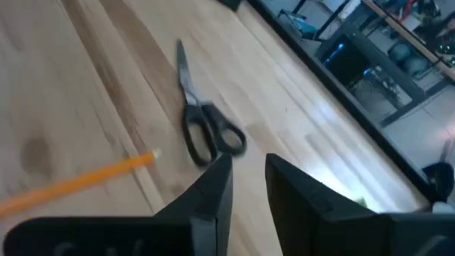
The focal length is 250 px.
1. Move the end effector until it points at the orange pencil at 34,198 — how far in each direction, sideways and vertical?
Approximately 5.3 inches to the left and 1.8 inches down.
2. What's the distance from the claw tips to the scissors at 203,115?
It's 6.5 inches.
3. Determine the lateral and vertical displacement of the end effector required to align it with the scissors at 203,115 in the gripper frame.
The sideways and vertical offset from the gripper's axis to the scissors at 203,115 is 1.6 inches to the left and 1.4 inches down.
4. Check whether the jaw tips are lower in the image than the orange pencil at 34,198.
No.
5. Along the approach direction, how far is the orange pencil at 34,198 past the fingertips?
Estimated 1.2 inches.
